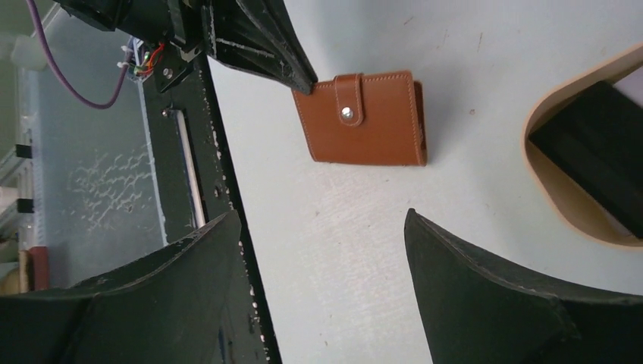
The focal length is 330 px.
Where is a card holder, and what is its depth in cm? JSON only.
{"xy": [360, 110], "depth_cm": 24.9}
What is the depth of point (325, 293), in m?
0.30
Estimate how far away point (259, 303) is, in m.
0.34
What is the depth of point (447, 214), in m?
0.26
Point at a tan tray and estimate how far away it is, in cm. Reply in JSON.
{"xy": [579, 210], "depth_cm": 20.8}
